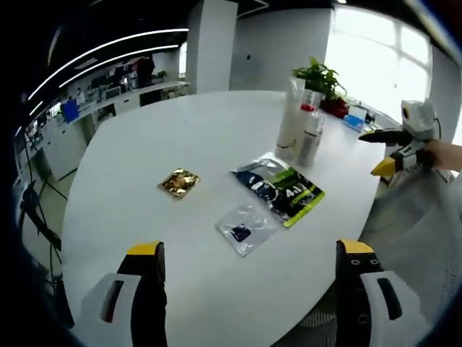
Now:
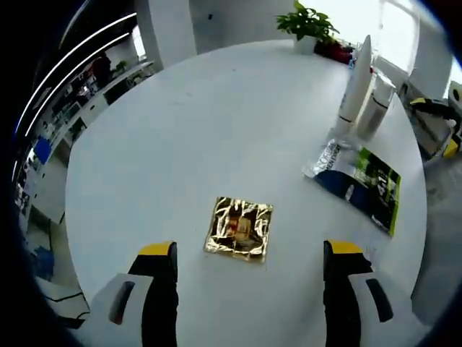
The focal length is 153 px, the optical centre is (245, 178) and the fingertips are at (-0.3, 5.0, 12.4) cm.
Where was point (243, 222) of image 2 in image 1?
[181, 179]
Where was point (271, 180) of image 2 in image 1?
[209, 168]
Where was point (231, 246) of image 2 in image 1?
[170, 189]
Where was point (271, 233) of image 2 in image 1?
[193, 188]
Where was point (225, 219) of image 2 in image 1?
[174, 177]
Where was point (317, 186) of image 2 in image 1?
[234, 178]
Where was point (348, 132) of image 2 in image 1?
[282, 156]
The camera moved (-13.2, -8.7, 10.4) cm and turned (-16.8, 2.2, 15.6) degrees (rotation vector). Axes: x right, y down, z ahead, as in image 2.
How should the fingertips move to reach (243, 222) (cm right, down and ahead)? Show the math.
In image 1: (181, 179)
Lens distortion: too large to triangulate
Estimated depth ≈ 15.7 cm
Right of the camera = (x − centre x) × depth ÷ focal length = (243 − 245) × 15.7 ÷ 153 = -0.2 cm
Down from the camera = (y − centre y) × depth ÷ focal length = (222 − 178) × 15.7 ÷ 153 = 4.5 cm
From the fingertips = (right, down, depth) − fingertips = (-0.2, 4.5, 15.7) − (-0.3, 5.0, 12.4) = (0.1, -0.5, 3.3) cm
Is that point where the fingertips would close? no
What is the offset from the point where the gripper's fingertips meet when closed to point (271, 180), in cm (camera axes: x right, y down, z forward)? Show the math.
In image 1: (209, 168)
Lens distortion: small
Without the rotation = (209, 168) rotated by (16.8, -2.2, -15.6) degrees = (193, 133)
Shift in x = 193 − 271 = -78 px
Pixels from centre = 193 − 245 = -52 px
Depth = (focal length × move right − pixels from centre × move ahead) ÷ shift = (153 × (-13.2) − (-52) × 10.4) ÷ (-78) = (-2019.6 − (-540.8)) ÷ (-78) = -1478.8 ÷ (-78) = 19.0 cm
Right of the camera = (x − centre x) × depth ÷ focal length = (271 − 245) × 19.0 ÷ 153 = 3.2 cm
Down from the camera = (y − centre y) × depth ÷ focal length = (180 − 178) × 19.0 ÷ 153 = 0.2 cm
From the fingertips = (right, down, depth) − fingertips = (3.2, 0.2, 19.0) − (-0.3, 5.0, 12.4) = (3.5, -4.8, 6.6) cm
Is that point where the fingertips would close? no
